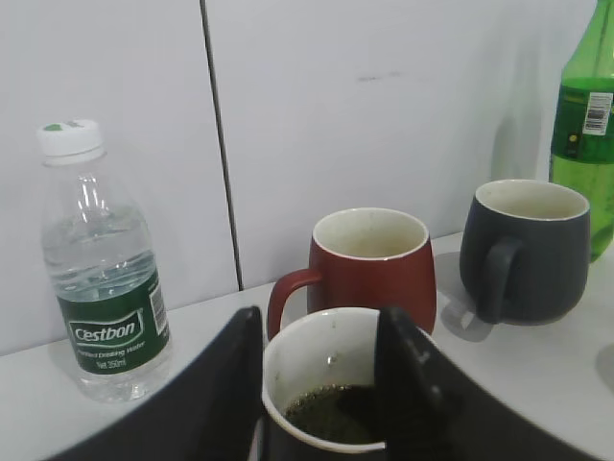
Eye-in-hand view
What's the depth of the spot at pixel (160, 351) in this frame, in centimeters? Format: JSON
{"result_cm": 31}
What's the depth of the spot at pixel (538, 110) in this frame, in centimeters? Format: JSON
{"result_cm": 49}
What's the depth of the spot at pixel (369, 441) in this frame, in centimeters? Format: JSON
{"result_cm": 20}
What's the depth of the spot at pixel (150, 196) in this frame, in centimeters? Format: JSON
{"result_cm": 36}
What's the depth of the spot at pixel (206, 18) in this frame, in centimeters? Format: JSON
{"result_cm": 33}
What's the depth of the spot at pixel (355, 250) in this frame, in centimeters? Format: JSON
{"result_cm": 35}
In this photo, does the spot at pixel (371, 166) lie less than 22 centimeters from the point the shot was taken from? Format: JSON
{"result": false}
